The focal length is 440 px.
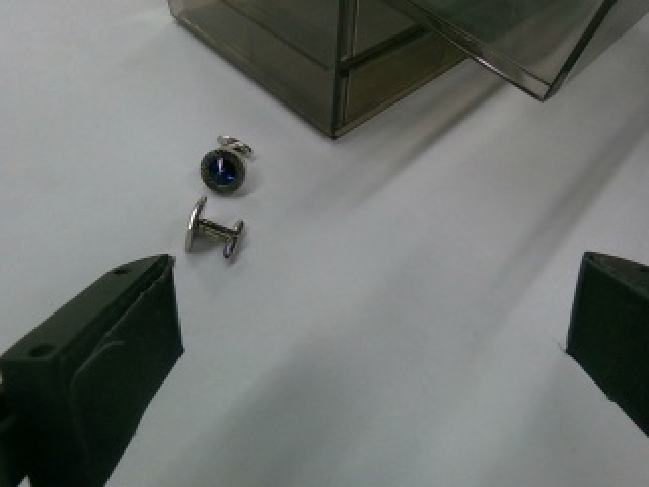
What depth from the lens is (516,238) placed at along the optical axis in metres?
0.179

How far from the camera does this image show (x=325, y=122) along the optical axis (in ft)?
0.642

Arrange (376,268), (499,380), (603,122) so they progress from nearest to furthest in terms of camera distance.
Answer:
(499,380) → (376,268) → (603,122)

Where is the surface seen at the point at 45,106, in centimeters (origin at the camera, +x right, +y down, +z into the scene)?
(-13.0, -6.4, 20.5)

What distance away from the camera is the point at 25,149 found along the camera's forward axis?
0.625 feet

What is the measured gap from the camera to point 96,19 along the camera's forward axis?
0.801 feet

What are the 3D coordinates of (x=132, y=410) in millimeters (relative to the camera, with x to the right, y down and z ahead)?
(-33, 29, 77)

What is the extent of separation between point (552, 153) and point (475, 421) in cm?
13.5

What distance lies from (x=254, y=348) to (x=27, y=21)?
22.7 cm

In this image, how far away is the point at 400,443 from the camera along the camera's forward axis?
135mm

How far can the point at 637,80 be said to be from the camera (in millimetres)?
243

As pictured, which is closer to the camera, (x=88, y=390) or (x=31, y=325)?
(x=88, y=390)

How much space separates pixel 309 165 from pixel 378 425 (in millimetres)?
110

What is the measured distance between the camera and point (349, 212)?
0.596 ft

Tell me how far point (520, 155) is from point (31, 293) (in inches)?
8.26

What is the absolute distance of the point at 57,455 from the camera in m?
0.063

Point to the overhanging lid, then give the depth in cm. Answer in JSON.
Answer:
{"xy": [510, 39], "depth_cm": 11.9}

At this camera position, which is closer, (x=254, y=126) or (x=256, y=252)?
(x=256, y=252)
